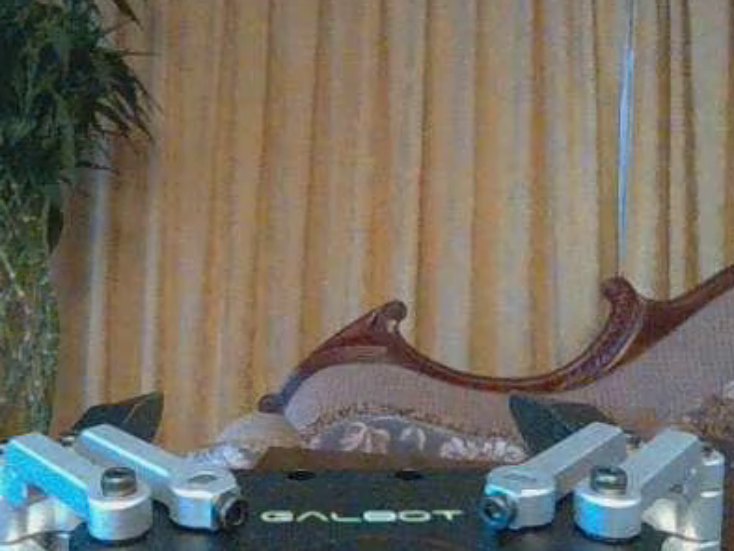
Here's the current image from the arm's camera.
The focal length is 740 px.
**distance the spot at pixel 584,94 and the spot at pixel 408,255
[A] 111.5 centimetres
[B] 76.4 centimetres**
B

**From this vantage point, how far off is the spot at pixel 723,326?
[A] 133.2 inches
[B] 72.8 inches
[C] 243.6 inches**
B

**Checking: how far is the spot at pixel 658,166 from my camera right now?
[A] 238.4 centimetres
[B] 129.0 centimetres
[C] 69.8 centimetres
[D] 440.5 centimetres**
A

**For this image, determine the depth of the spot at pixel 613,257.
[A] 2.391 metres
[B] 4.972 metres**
A

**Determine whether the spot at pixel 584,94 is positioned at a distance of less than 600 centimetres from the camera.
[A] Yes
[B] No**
A

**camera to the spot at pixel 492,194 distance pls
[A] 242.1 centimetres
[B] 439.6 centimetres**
A

